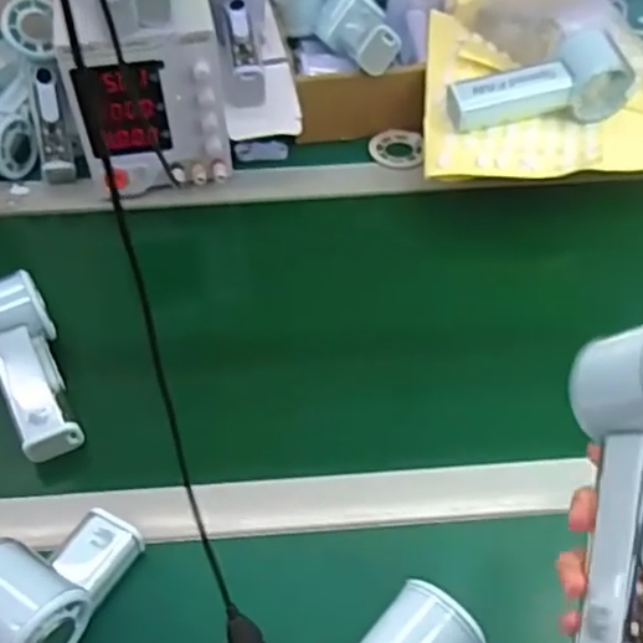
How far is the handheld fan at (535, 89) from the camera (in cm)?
65.7
